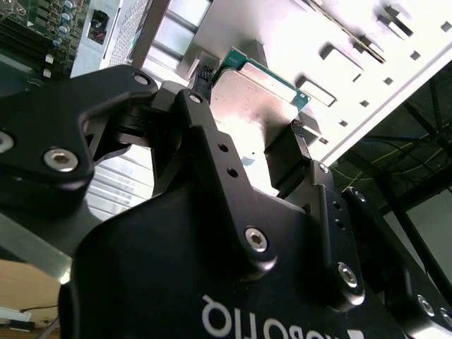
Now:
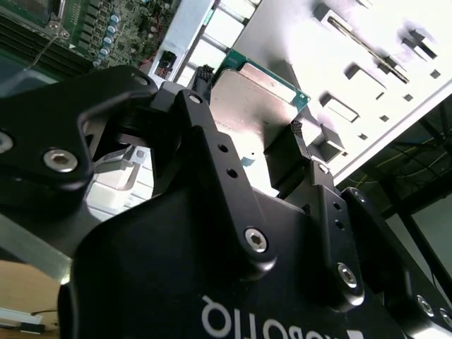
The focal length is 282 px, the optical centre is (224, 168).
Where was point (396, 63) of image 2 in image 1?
[371, 42]
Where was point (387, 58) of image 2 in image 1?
[362, 37]
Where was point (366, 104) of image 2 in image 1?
[343, 88]
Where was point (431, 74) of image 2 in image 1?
[411, 56]
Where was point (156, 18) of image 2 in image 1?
out of view
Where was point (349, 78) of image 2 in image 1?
[323, 58]
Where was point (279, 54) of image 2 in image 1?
[250, 34]
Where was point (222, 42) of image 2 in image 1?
[187, 20]
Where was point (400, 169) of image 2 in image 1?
[396, 165]
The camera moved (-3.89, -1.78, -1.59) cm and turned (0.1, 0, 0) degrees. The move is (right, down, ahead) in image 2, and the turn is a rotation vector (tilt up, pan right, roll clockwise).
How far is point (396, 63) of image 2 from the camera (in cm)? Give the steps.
Same point in image 1: (371, 42)
Lens distortion: small
With the camera's turn undone = (371, 42) rotated by (-0.1, 0, 0) degrees = (371, 43)
Disparity in x = 371 − 396 = -25 px
Pixels from centre = 371 − 224 = 147 px
Depth = (focal length × move right − pixels from centre × move ahead) / disparity = (282 × (-3.89) − 147 × (-1.59)) / (-25) = (-1096.98 − (-233.73)) / (-25) = -863.25 / (-25) = 34.5 cm
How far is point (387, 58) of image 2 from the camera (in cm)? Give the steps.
Same point in image 1: (362, 37)
Lens distortion: small
With the camera's turn undone = (362, 37) rotated by (-0.1, 0, 0) degrees = (362, 38)
Disparity in x = 362 − 387 = -25 px
Pixels from centre = 362 − 224 = 138 px
Depth = (focal length × move right − pixels from centre × move ahead) / disparity = (282 × (-3.89) − 138 × (-1.59)) / (-25) = (-1096.98 − (-219.42)) / (-25) = -877.56 / (-25) = 35.1 cm
